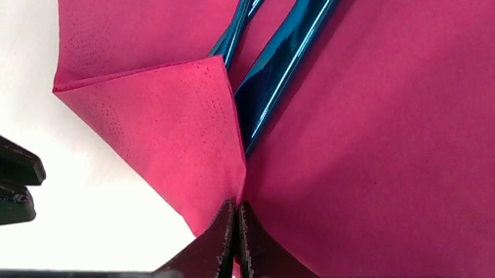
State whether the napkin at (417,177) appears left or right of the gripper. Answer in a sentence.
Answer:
In the photo, the napkin at (417,177) is found to the right of the gripper.
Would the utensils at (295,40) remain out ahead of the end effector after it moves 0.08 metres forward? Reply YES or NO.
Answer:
NO
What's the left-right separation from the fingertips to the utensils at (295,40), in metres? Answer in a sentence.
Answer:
Measured sideways from the fingers, the position of the utensils at (295,40) is 0.020 metres right.
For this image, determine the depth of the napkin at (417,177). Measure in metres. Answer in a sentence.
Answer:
The distance from the camera to the napkin at (417,177) is 0.121 metres.
